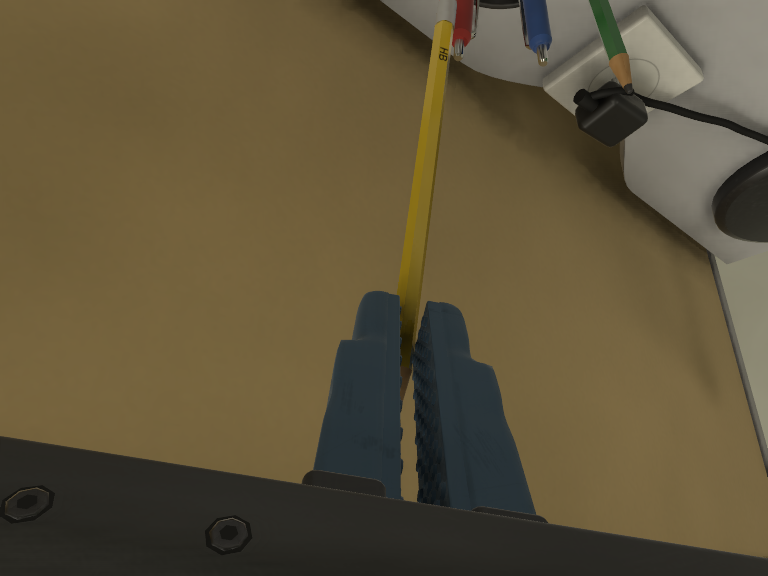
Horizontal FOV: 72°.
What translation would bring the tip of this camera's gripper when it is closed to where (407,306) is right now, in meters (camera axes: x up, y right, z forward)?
(0.006, 0.000, 0.003)

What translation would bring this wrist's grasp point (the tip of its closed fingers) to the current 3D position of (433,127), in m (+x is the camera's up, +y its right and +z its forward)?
(0.067, 0.011, 0.029)

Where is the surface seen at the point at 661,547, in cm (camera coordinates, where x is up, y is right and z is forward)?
(-3.2, 3.4, 6.5)

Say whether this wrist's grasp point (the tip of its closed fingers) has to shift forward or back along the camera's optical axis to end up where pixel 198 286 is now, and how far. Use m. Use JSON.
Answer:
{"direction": "forward", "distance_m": 0.075}

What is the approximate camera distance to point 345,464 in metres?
0.085

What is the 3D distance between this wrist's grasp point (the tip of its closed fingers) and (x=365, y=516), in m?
0.093

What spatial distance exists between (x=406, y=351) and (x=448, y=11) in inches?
5.36

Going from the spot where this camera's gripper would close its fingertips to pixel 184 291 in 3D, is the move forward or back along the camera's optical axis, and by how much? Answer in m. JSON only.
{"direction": "forward", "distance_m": 0.070}

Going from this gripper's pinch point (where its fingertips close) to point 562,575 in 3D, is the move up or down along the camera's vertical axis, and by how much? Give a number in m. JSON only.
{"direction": "down", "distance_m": 0.021}

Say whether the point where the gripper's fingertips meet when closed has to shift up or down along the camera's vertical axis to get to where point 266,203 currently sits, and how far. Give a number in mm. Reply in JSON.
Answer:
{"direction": "up", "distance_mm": 54}

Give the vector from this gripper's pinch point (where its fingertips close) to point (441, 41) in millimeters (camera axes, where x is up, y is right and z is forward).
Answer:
(103, 15, 45)

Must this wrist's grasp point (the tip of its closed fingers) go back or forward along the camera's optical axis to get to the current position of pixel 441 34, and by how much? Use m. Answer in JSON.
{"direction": "forward", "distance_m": 0.046}

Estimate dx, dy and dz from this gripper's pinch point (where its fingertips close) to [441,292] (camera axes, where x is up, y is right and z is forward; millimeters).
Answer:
(9, 29, 173)

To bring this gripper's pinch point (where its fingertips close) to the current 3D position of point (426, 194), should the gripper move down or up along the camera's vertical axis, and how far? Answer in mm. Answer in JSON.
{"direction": "up", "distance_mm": 42}

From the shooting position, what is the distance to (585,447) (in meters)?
0.366

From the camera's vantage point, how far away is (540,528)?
0.064 m

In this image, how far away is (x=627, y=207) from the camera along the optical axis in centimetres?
55.9

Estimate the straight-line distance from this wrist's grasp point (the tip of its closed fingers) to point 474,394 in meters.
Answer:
0.046
